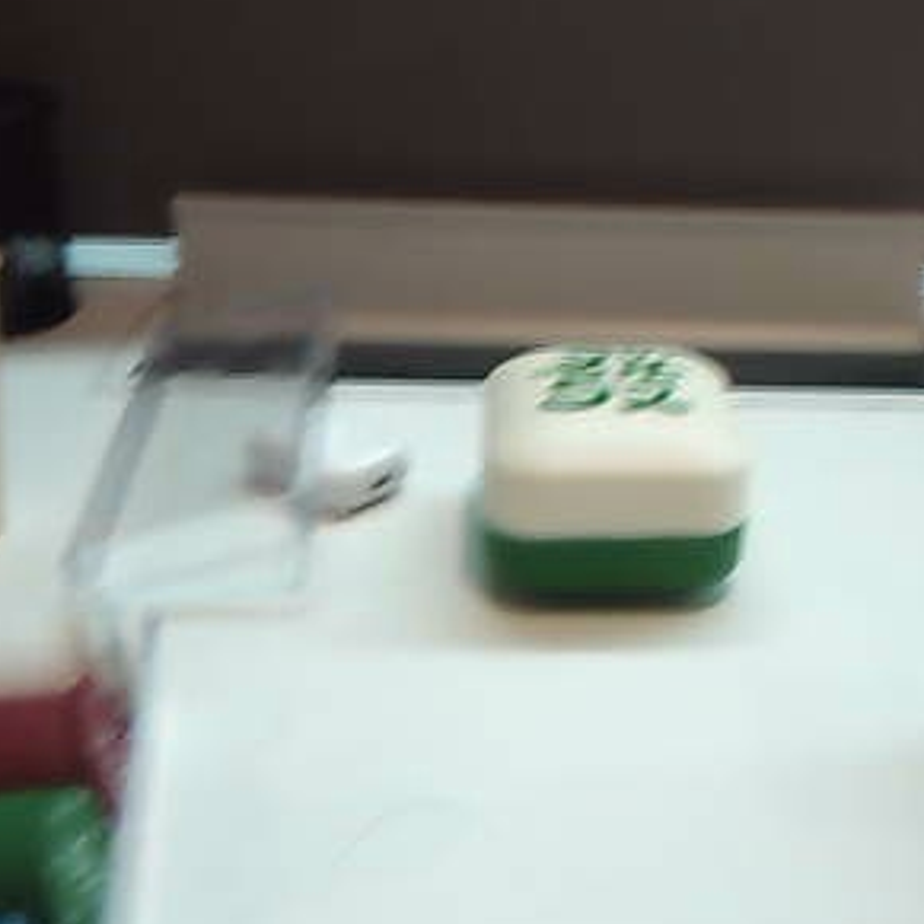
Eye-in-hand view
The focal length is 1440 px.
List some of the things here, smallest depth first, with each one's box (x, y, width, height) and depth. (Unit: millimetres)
white earbud: [249, 417, 162, 102]; 527 mm
clear plastic box: [64, 293, 271, 363]; 537 mm

